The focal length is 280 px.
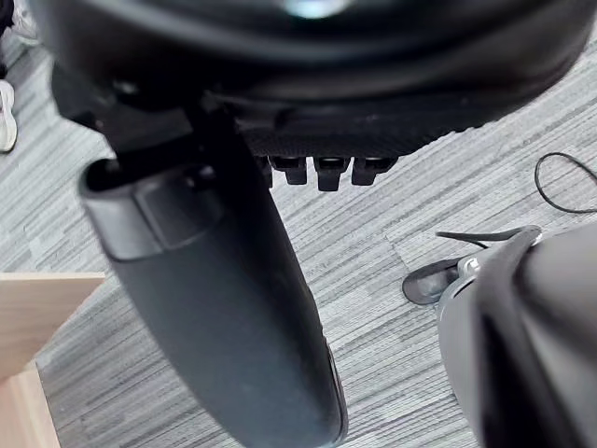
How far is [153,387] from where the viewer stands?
0.74m

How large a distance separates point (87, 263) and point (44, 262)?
0.629ft

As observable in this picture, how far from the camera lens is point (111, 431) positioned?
2.529 feet

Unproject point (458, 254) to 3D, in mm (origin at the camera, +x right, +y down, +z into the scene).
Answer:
(305, 53, 563)

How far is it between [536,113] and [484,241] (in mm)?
268

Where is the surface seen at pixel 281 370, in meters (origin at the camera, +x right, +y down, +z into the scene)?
(-0.006, 0.034, 0.067)

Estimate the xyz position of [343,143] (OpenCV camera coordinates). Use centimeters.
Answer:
(1.0, -2.2, 7.3)

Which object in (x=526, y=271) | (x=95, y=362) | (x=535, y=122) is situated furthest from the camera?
(x=95, y=362)

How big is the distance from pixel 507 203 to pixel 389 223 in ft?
0.72

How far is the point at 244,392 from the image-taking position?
66 millimetres

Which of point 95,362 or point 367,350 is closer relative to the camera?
point 367,350

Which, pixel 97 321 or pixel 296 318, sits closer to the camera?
pixel 296 318

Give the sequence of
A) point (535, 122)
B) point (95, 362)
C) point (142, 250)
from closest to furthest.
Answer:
point (142, 250) < point (535, 122) < point (95, 362)

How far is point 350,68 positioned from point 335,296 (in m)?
0.61

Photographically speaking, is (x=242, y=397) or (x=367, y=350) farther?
(x=367, y=350)

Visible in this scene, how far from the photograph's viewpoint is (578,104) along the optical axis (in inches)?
20.77

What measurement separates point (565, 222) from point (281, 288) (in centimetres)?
66.3

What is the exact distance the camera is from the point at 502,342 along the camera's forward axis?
77 millimetres

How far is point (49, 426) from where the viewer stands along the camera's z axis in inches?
31.99

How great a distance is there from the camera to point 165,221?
4.8 centimetres

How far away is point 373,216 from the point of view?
24.30 inches

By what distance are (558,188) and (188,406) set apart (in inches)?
36.86

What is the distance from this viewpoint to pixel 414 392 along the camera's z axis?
567 mm
